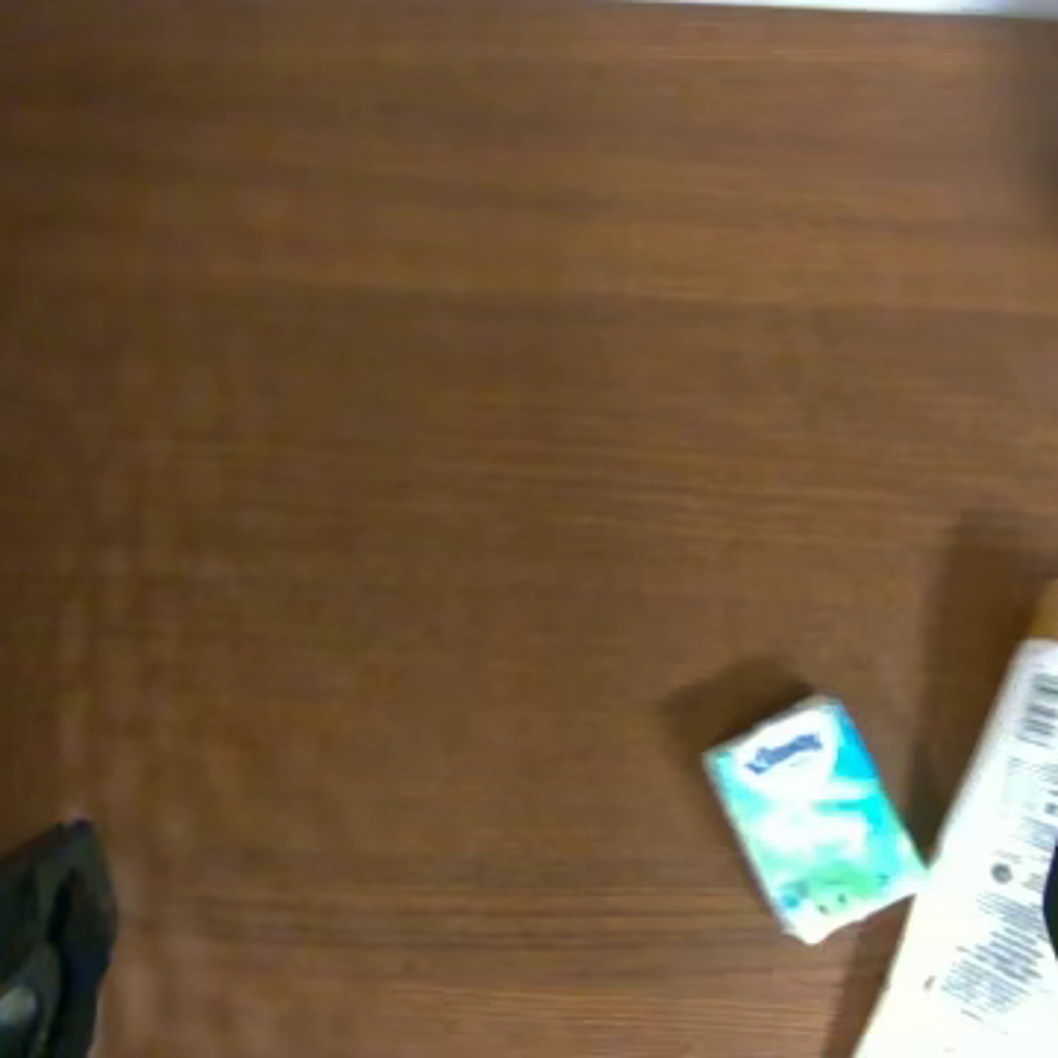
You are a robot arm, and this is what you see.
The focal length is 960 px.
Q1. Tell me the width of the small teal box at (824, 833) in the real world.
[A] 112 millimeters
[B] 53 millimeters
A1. B

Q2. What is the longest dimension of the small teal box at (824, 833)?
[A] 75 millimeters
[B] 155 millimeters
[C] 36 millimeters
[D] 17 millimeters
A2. A

